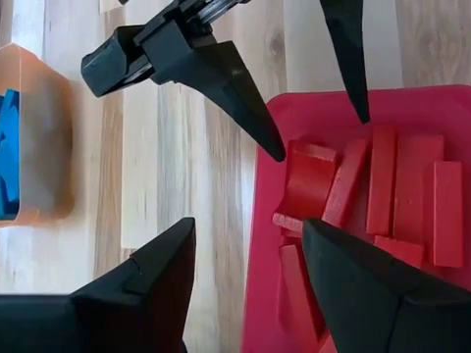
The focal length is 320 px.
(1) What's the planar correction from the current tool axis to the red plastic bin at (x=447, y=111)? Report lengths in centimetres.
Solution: Right: 13.0 cm, up: 2.9 cm.
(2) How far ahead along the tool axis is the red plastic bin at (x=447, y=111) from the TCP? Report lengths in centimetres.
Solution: 10.0 cm.
